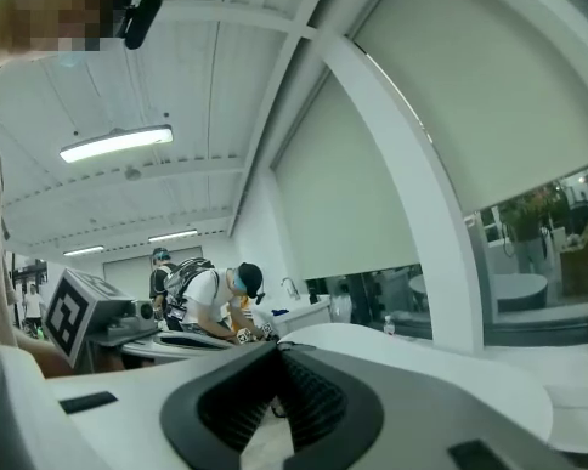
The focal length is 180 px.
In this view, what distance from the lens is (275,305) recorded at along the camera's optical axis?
1700 millimetres

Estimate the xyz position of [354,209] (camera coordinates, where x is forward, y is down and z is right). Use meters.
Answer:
(1.304, -0.186, 0.433)

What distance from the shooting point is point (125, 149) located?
165.7 centimetres

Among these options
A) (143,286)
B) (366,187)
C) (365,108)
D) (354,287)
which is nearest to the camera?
(365,108)

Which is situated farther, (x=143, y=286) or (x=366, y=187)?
(x=143, y=286)

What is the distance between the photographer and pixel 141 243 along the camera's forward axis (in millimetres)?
3384

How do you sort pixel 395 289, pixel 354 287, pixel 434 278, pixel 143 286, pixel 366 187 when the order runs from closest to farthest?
pixel 434 278 < pixel 366 187 < pixel 395 289 < pixel 354 287 < pixel 143 286

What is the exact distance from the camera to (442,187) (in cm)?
68.0

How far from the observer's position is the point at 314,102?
4.842 feet

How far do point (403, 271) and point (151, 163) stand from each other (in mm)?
3155

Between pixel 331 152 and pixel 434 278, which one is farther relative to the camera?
pixel 331 152

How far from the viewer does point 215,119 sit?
185.7 centimetres

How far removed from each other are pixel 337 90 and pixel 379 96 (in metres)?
0.550

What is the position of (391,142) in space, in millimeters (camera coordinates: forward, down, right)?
(837, -468, 493)

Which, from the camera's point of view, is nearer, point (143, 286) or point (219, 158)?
point (219, 158)

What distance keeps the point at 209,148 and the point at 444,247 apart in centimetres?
265.2

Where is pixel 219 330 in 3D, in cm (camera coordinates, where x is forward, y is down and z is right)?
(112.1, 67.3, -52.0)

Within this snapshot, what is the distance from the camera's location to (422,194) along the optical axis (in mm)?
749

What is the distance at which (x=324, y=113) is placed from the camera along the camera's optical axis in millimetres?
1386

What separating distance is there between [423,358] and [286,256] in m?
1.698

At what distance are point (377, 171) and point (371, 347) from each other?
106.3 cm

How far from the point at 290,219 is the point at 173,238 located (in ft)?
9.866

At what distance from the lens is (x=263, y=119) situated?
5.888ft
